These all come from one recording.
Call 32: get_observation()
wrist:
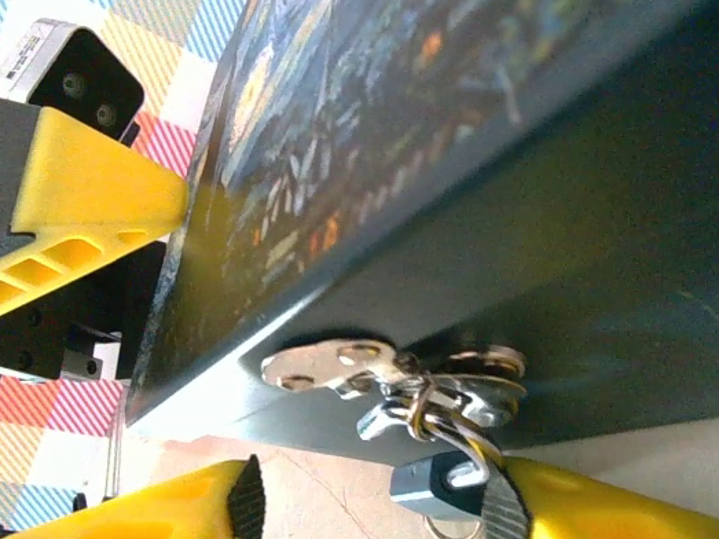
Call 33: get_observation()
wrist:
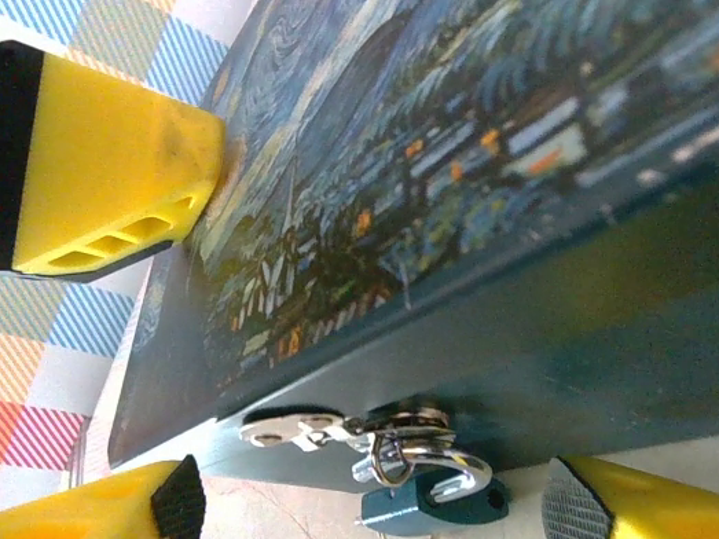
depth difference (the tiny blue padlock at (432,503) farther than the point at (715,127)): 8 cm.
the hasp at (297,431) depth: 8 cm.
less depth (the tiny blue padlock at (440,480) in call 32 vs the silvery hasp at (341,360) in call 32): The silvery hasp.
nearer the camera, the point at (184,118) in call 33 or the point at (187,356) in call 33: The point at (187,356) in call 33.
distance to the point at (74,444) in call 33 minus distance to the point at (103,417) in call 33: 11 cm.
